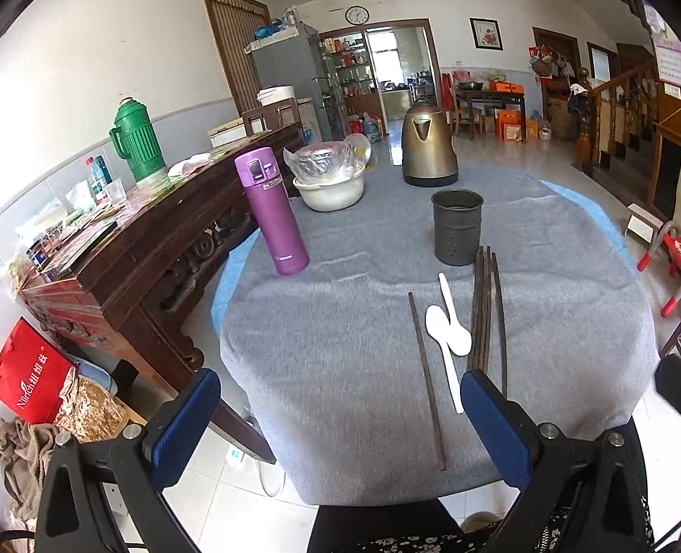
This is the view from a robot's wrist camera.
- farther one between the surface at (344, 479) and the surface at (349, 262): The surface at (349, 262).
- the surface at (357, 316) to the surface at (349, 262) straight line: 5 in.
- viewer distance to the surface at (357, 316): 15 in.
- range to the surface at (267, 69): 94 in.
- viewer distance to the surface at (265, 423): 11 in.
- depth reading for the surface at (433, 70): 136 in.
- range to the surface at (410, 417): 10 in.
